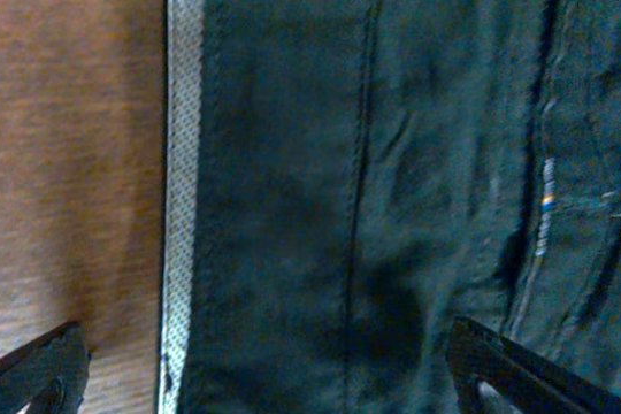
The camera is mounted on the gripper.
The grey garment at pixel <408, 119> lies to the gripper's right.
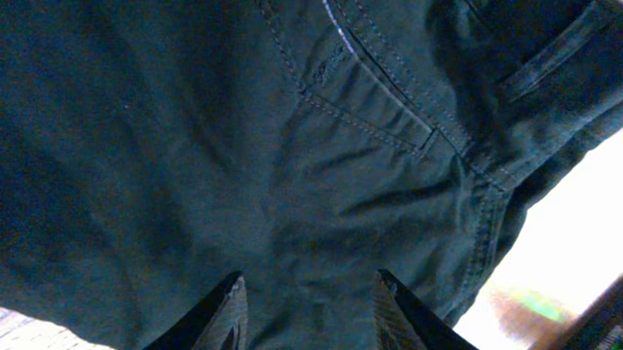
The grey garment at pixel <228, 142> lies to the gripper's left.
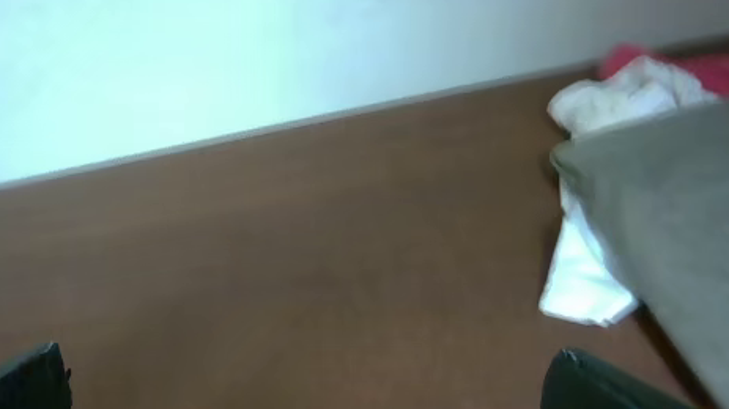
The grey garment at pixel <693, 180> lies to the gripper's right.
